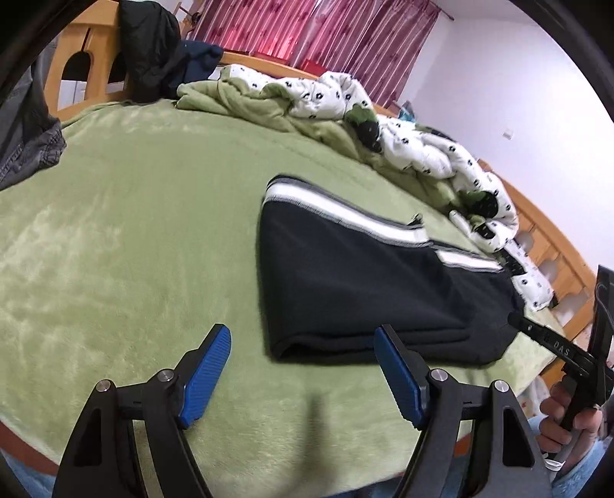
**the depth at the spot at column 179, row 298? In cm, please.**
16.4

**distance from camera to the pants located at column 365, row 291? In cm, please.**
22.4

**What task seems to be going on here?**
Someone seems to be using hand-held grippers to handle or fold a dark garment on a bed.

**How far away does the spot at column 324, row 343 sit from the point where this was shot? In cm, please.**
16.3

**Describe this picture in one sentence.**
A dark garment with white stripes lies on a green-sheeted bed, with a black and white patterned blanket and other clothes around the edges and black grippers in the foreground.

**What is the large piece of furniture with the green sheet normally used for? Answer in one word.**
Sleeping

